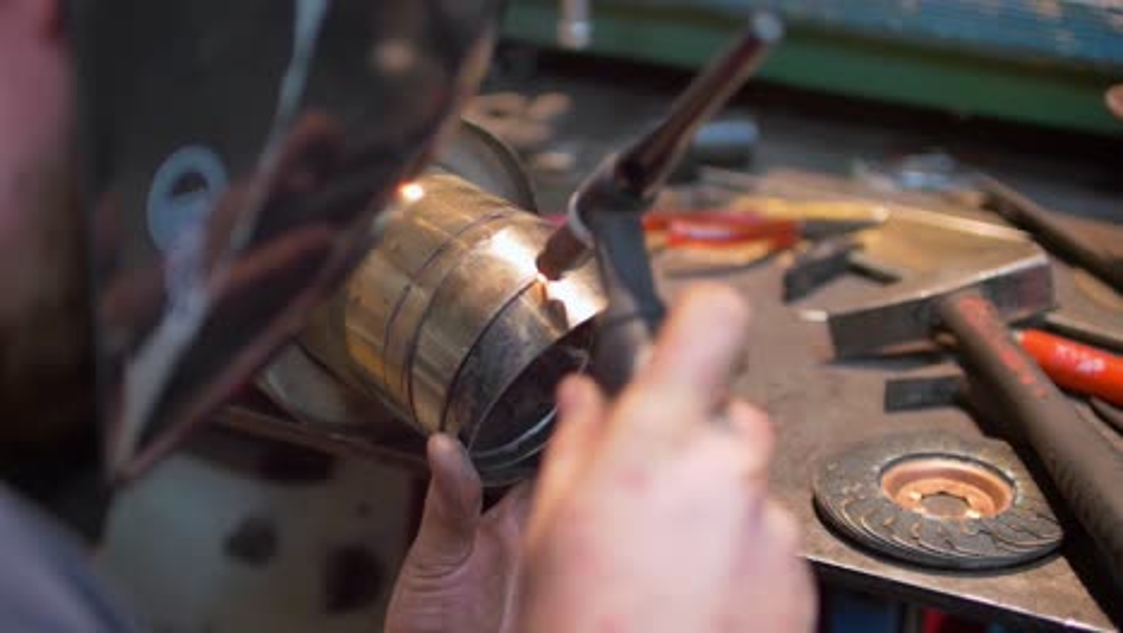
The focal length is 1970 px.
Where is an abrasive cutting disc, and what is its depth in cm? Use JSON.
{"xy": [937, 502], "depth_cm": 98.2}
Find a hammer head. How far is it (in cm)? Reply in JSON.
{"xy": [939, 276], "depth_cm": 113.2}
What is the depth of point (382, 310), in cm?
91.8
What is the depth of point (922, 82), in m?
1.485
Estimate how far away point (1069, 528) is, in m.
0.949
